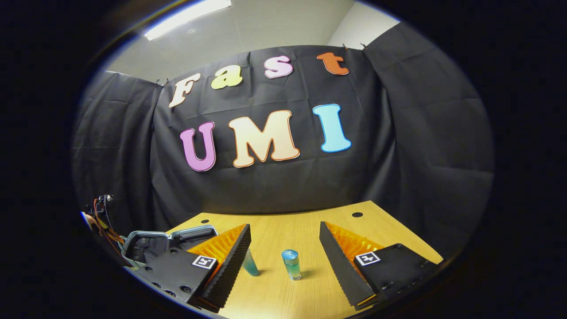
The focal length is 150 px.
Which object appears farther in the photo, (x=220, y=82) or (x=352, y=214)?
(x=220, y=82)

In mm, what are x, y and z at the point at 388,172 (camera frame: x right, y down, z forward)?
(768, 75, 836)

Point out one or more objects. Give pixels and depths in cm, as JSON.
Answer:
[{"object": "skincare bottle", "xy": [291, 264], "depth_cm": 27.3}]

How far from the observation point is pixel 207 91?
81.3cm

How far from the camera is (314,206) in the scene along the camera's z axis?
0.819 meters

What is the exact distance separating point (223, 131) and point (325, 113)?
646 millimetres

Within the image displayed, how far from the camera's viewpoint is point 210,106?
2.630ft

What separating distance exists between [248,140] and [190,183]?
51.4 cm

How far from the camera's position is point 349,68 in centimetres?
84.1

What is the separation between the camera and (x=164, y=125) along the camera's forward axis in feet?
2.462

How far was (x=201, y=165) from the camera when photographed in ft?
2.511

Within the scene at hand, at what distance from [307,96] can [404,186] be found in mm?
1017

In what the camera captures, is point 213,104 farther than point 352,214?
Yes

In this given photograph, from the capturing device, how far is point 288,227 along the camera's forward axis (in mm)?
641

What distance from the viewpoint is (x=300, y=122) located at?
0.823 metres

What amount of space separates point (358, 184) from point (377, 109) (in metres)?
0.652

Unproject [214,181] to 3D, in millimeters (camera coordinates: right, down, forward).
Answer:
(-422, 126, 790)
